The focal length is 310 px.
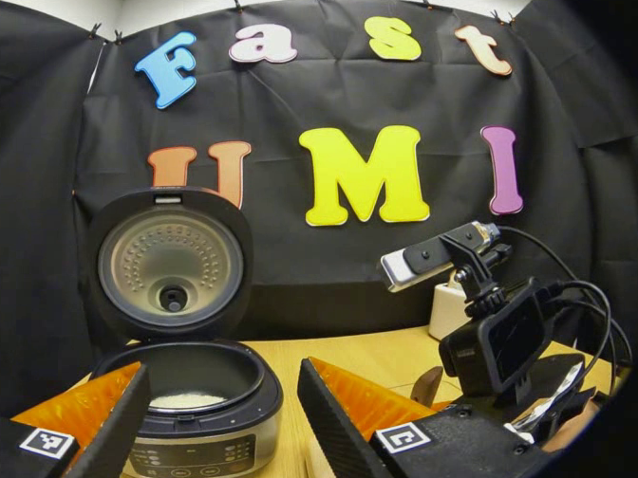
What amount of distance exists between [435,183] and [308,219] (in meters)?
0.357

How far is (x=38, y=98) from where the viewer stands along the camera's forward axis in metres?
0.527

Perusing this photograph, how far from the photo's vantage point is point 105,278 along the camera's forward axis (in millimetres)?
296

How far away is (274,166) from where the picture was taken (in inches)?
29.90

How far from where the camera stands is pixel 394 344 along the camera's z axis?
69.9 centimetres

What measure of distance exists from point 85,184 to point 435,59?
1.176 m

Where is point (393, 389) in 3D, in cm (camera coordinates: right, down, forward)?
(15.7, 30.0, 47.6)

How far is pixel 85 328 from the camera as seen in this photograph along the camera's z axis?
710 millimetres

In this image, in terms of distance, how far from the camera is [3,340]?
42.7 centimetres

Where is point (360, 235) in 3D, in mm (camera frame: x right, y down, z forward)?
(105, -9, 757)

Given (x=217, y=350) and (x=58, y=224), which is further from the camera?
(x=58, y=224)

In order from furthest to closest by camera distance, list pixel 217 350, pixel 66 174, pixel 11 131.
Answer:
pixel 66 174, pixel 11 131, pixel 217 350

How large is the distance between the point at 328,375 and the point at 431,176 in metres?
0.728

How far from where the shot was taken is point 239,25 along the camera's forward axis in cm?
76.3

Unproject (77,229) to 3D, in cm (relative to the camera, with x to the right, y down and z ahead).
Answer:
(-73.1, -3.7, 70.7)

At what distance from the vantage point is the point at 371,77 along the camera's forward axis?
74.8cm

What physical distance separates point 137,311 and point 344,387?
330 millimetres

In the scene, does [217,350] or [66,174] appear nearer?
[217,350]

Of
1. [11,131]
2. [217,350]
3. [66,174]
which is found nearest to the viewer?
[217,350]

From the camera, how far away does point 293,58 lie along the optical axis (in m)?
0.760

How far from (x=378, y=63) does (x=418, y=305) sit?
0.781 metres

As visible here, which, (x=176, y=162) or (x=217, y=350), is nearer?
(x=217, y=350)

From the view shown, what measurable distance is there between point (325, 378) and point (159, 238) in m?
0.284
